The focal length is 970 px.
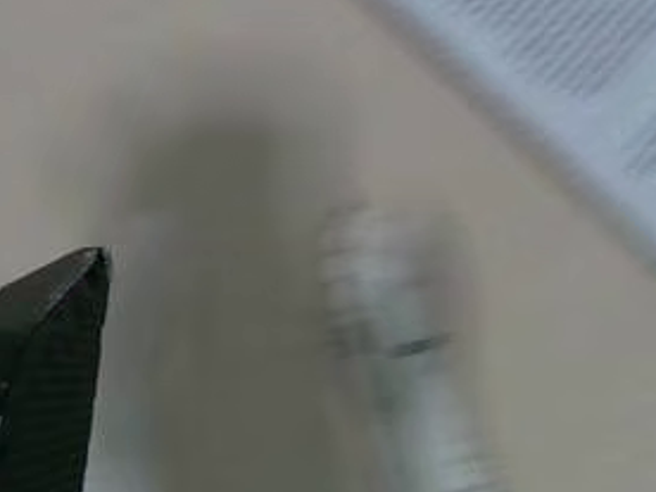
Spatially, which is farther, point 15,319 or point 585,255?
point 585,255

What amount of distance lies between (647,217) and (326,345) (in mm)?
104

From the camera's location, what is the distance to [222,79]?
297 millimetres

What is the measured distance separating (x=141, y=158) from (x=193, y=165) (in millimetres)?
16

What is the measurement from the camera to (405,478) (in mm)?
289

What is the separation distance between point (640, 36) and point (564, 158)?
4.5 centimetres

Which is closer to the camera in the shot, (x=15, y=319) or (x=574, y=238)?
(x=15, y=319)

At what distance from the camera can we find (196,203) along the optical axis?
29.3 cm

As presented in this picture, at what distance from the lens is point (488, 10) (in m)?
0.295

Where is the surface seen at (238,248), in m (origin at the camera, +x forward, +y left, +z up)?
(0.292, 0.027, 0.000)

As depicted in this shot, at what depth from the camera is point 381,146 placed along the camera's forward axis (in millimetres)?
297

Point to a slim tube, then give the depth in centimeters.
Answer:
[438,490], 29.0 centimeters

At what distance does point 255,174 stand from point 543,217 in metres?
0.089

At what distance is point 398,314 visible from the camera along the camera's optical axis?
0.961 feet

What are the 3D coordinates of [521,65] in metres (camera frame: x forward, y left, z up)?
(0.295, -0.060, 0.056)

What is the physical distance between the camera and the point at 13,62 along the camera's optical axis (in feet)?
0.964

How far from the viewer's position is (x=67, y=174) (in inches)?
11.49
